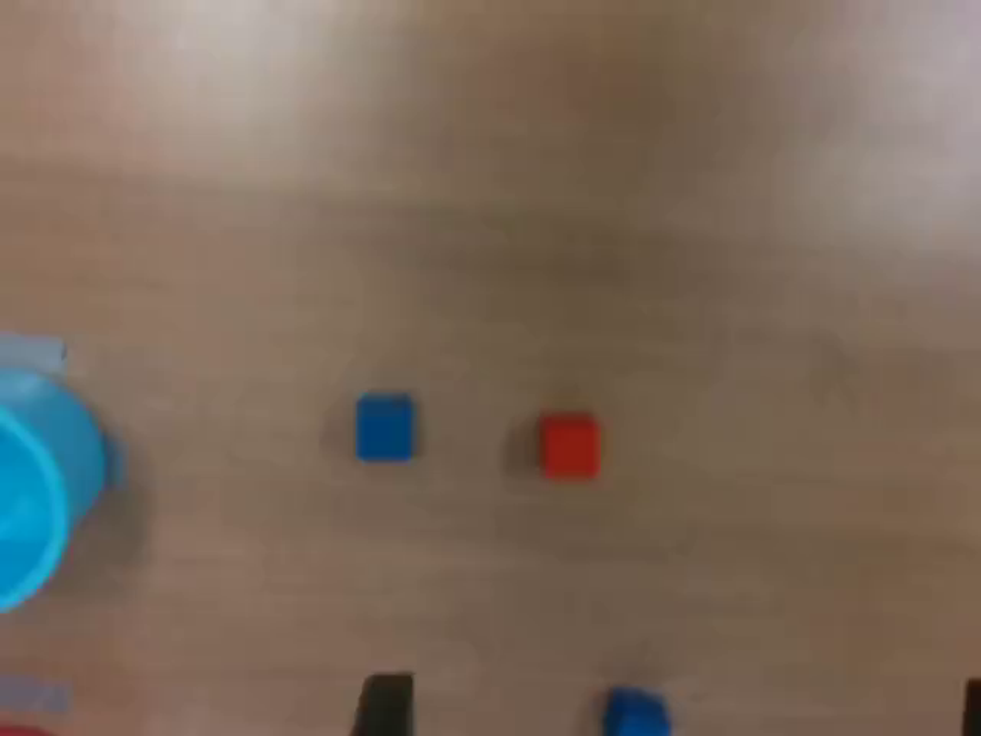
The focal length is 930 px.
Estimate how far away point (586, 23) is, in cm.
41.7
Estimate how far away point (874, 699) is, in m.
0.499
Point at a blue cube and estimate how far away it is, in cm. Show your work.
Pixel: (382, 427)
Opposite edges: (356, 427), (416, 427)
Span in the image = 416 − 356 = 60 px
Actual span ≈ 2.7 cm
Distance from the camera = focal length × actual span / span in the image = 930 × 2.7 / 60 = 41.9 cm
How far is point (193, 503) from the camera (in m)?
0.452
